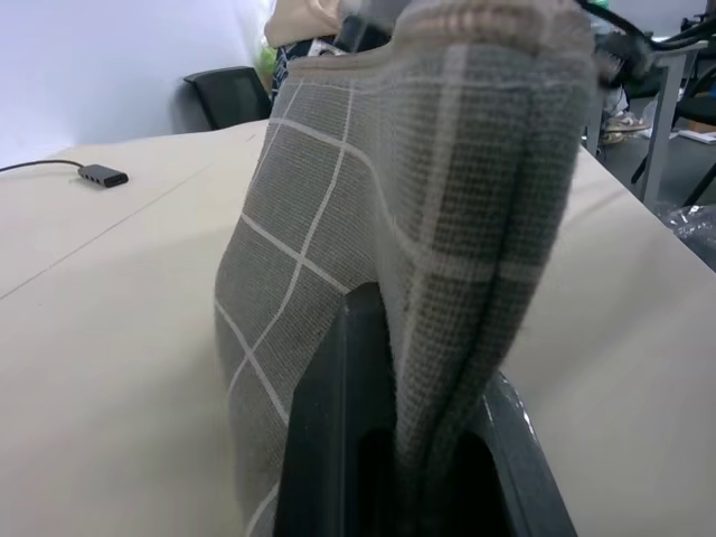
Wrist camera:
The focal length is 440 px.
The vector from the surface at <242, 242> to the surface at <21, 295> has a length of 22.9 cm.
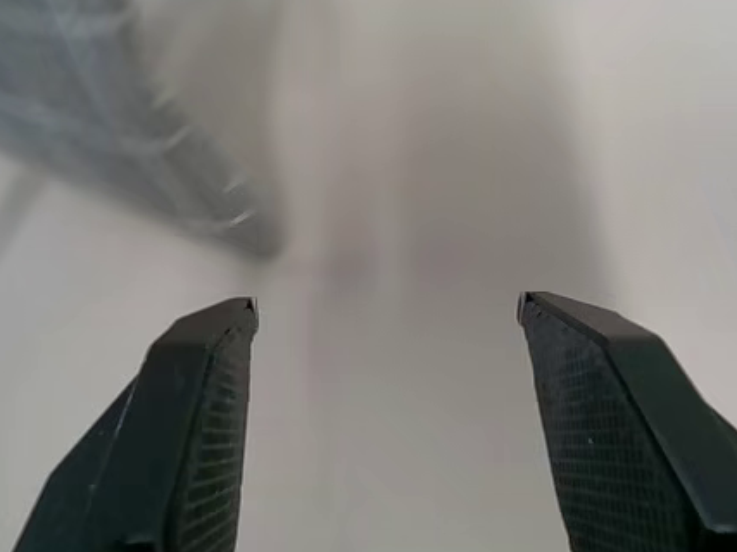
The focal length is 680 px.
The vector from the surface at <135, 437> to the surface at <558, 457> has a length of 5.3 cm.
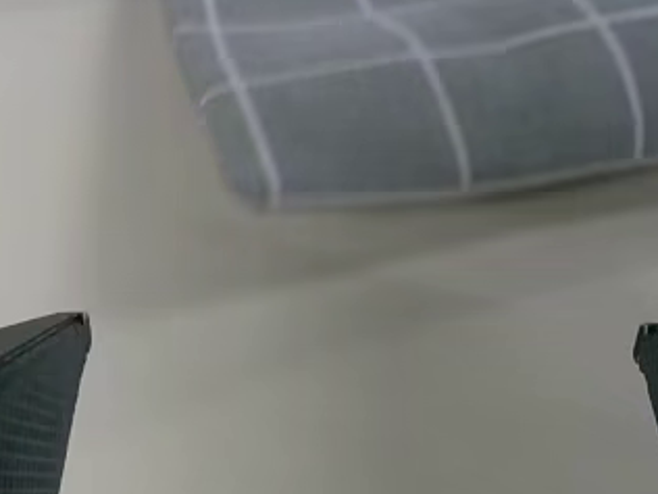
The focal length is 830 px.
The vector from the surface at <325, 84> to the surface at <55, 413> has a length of 10.9 cm.
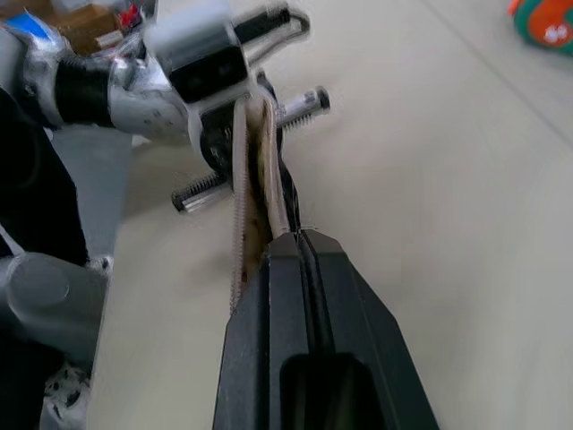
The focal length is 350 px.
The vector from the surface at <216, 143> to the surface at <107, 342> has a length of 15.3 cm.
